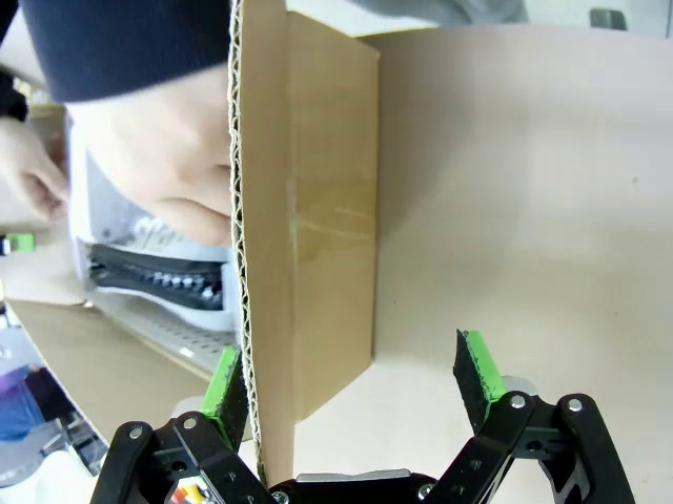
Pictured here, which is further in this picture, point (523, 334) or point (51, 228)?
point (51, 228)

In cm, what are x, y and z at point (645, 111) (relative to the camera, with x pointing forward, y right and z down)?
(16.4, 18.6, -9.0)

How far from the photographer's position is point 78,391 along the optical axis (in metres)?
0.21

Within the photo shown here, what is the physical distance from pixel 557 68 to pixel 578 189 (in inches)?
3.06

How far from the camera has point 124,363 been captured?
10.67 inches

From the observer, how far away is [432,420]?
29.5 centimetres

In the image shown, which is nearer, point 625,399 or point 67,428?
point 625,399

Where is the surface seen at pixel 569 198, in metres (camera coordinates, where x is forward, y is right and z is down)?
(0.206, 0.145, -0.039)

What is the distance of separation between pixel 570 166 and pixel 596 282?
0.249ft

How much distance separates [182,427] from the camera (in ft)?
0.30

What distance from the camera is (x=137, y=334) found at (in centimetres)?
33.1

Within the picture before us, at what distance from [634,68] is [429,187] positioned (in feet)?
0.55

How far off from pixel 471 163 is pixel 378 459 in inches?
11.15

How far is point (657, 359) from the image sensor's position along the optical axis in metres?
0.18

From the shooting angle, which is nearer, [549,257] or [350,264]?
[549,257]

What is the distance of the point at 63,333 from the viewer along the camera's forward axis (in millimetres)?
298

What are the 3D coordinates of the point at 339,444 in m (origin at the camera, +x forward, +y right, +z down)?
(0.363, 0.002, 0.190)

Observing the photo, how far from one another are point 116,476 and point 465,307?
24.0cm

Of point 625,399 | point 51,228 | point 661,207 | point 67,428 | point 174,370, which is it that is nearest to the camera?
point 661,207

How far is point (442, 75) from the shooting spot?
233 millimetres

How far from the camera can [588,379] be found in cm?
21.6

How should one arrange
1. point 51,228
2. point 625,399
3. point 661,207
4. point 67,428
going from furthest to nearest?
1. point 67,428
2. point 51,228
3. point 625,399
4. point 661,207

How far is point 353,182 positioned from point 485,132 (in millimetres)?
94
